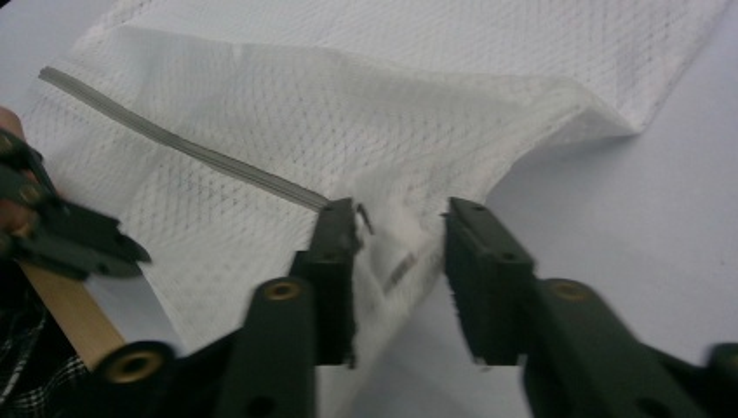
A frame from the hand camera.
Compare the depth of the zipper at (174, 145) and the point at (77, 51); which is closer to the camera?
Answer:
zipper at (174, 145)
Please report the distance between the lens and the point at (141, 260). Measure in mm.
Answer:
164
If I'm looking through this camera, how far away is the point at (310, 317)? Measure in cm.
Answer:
6.4
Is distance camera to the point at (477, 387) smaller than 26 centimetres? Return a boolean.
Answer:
true
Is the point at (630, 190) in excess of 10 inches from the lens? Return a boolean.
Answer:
false
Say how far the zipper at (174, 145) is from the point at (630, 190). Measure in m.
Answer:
0.253
